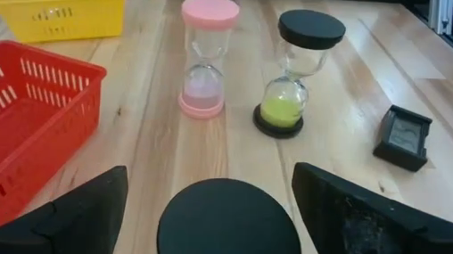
- After rotating the frame by 180°, which direction from the yellow-sand timer at [311, 30], right or left, would you look to find the pink timer at [210, 12]?
= right
- Someone named the side of the yellow-sand timer at [311, 30] that the pink timer at [210, 12] is on and got it wrong. Which side did they name, right or left?
= right
